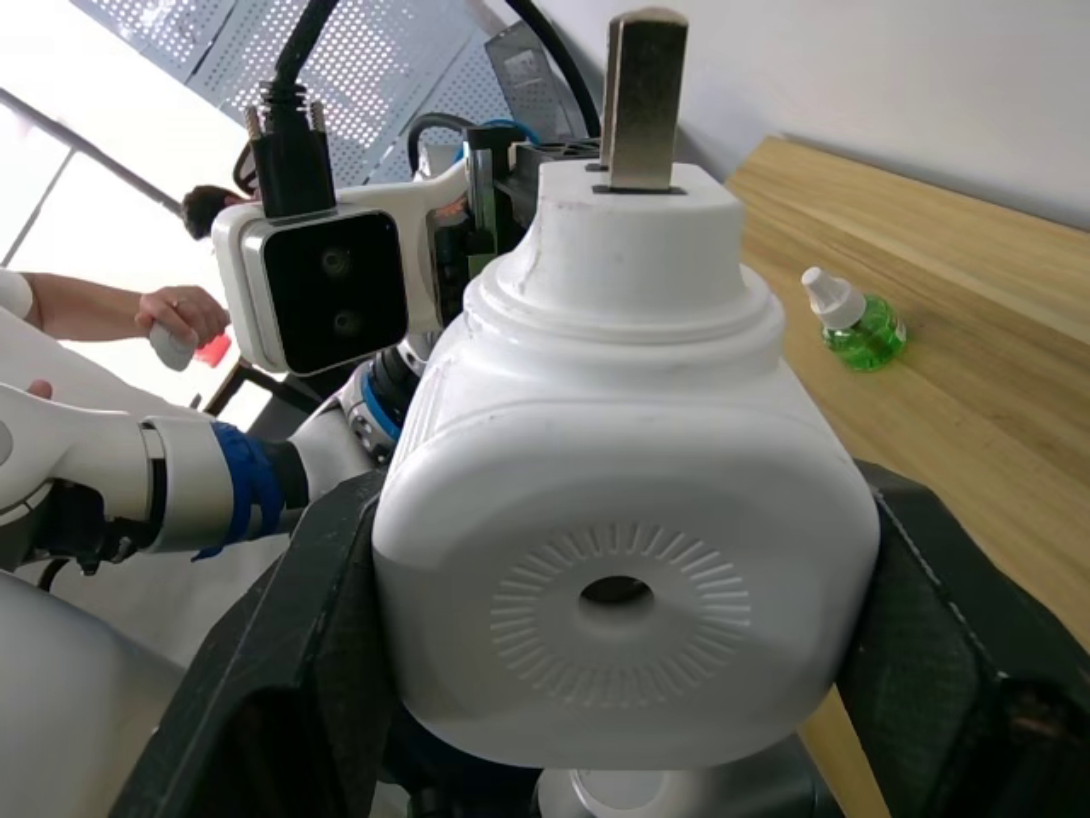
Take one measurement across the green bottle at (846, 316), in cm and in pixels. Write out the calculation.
Physical size ≈ 3.7 cm
Edge pixels: (824, 339), (869, 295)
Size in pixels = √((869 − 824)² + (339 − 295)²) = 63 px
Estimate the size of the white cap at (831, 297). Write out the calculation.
Physical size ≈ 4.5 cm
Edge pixels: (806, 272), (856, 322)
Size in pixels = √((856 − 806)² + (322 − 272)²) = 71 px
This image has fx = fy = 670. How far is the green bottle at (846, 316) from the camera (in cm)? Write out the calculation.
Depth = focal length × physical size ÷ size in pixels = 670 × 3.7 ÷ 63 = 39.3 cm
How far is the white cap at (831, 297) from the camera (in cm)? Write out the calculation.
Depth = focal length × physical size ÷ size in pixels = 670 × 4.5 ÷ 71 = 42.5 cm
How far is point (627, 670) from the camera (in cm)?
8.1
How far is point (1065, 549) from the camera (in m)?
0.294
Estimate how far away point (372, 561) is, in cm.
7.6
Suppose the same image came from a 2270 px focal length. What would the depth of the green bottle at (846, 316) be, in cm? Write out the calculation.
Depth = focal length × physical size ÷ size in pixels = 2270 × 3.7 ÷ 63 = 133.3 cm
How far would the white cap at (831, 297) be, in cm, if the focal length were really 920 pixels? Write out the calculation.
Depth = focal length × physical size ÷ size in pixels = 920 × 4.5 ÷ 71 = 58.3 cm
